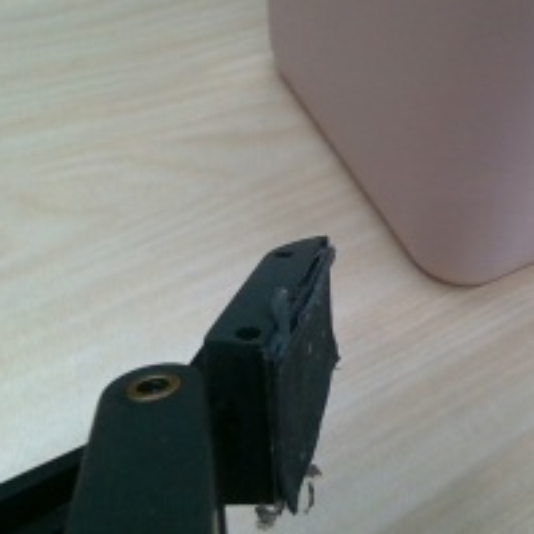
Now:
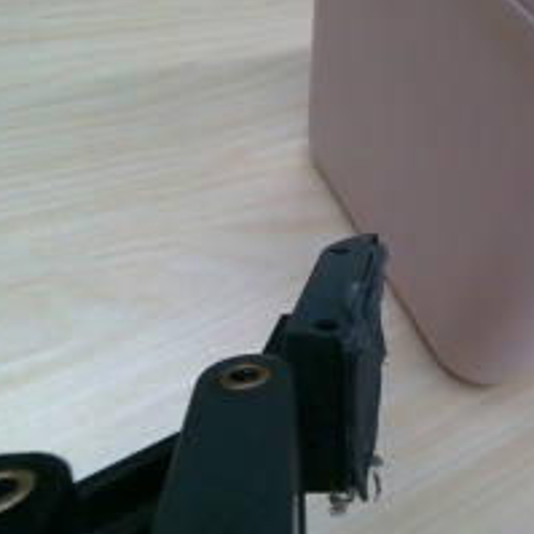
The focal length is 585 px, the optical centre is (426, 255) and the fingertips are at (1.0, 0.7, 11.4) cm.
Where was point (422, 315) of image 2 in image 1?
[396, 219]
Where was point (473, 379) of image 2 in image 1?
[454, 280]
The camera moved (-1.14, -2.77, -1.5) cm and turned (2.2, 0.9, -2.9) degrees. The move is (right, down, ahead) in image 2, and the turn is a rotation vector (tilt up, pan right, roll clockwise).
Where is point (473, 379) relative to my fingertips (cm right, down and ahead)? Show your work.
Same point in image 1: (454, 280)
Lens distortion: small
Corrected for the turn = (454, 280) rotated by (-2.2, -0.9, 2.9) degrees = (443, 304)
Disparity in y = 304 - 379 = -75 px
Pixels from centre = 304 - 255 = 49 px
Depth = (focal length * move down - pixels from centre * move ahead) / disparity = (585 * (-2.77) - 49 * (-1.5)) / (-75) = (-1620.45 - (-73.5)) / (-75) = -1546.95 / (-75) = 20.6 cm
Right of the camera = (x - centre x) * depth / focal length = (473 - 426) * 20.6 / 585 = 1.7 cm
Down from the camera = (y - centre y) * depth / focal length = (379 - 255) * 20.6 / 585 = 4.4 cm
From the fingertips = (right, down, depth) - fingertips = (1.7, 4.4, 20.6) - (1.0, 0.7, 11.4) = (0.7, 3.7, 9.2) cm
Would closing now pinch that exact spot? no
